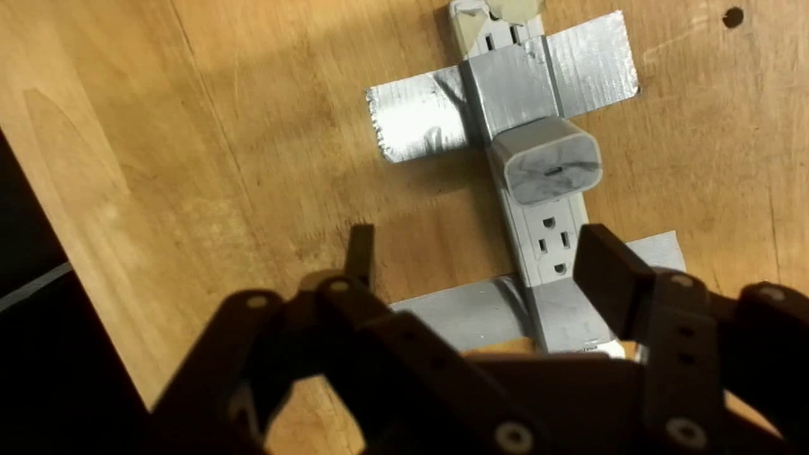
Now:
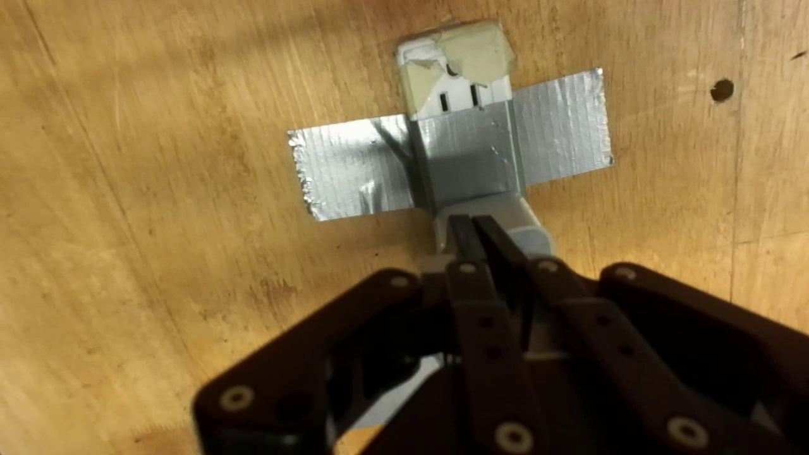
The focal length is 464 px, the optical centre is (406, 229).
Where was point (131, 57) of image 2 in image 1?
[246, 41]
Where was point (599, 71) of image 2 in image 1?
[619, 12]
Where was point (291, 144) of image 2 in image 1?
[367, 99]
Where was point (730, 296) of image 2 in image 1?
[771, 211]
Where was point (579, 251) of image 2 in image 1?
[619, 176]
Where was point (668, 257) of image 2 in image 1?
[704, 175]
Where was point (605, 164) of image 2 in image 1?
[634, 93]
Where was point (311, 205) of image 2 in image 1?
[384, 150]
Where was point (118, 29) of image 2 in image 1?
[238, 21]
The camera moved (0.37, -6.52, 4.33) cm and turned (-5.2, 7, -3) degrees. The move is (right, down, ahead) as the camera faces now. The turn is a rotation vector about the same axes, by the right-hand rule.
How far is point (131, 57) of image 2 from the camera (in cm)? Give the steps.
In image 1: (246, 41)
Lens distortion: small
With the camera's turn undone = (246, 41) rotated by (5.2, -7, 3) degrees = (183, -32)
Parallax in y = -32 - 57 = -89 px
Pixels from centre = -32 - 229 = -261 px
Depth = (focal length * move down - pixels from centre * move ahead) / parallax = (464 * (-6.52) - (-261) * 4.33) / (-89) = (-3025.28 - (-1130.13)) / (-89) = -1895.15 / (-89) = 21.3 cm
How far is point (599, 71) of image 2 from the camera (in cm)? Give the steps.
In image 1: (619, 12)
Lens distortion: small
With the camera's turn undone = (619, 12) rotated by (5.2, -7, 3) degrees = (574, -19)
Parallax in y = -19 - 71 = -90 px
Pixels from centre = -19 - 229 = -248 px
Depth = (focal length * move down - pixels from centre * move ahead) / parallax = (464 * (-6.52) - (-248) * 4.33) / (-90) = (-3025.28 - (-1073.84)) / (-90) = -1951.44 / (-90) = 21.7 cm
